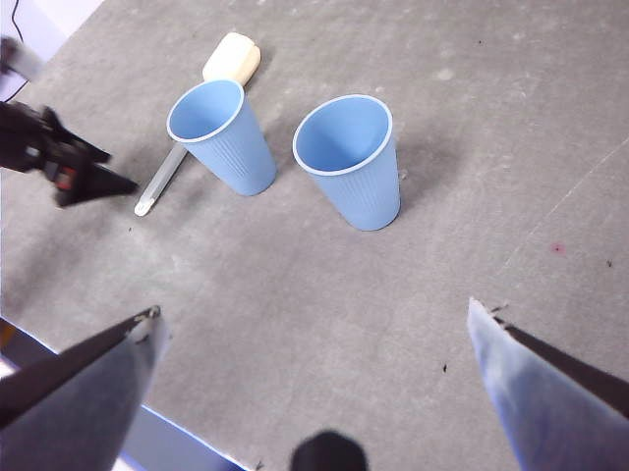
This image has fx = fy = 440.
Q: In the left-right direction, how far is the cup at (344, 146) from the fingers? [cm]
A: 2.1 cm right
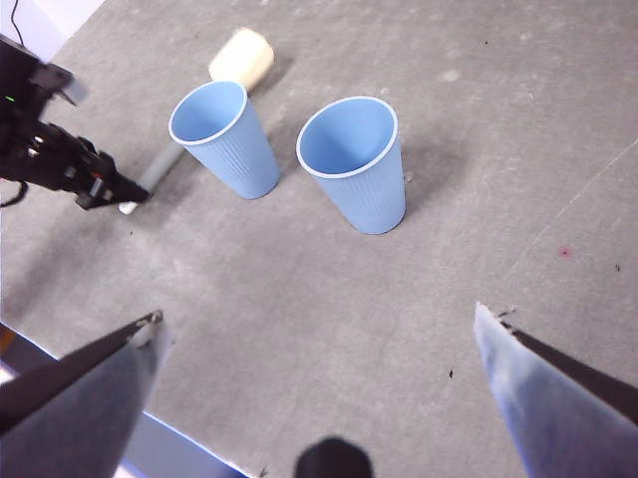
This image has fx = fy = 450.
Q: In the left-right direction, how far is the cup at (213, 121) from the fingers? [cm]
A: 11.7 cm left
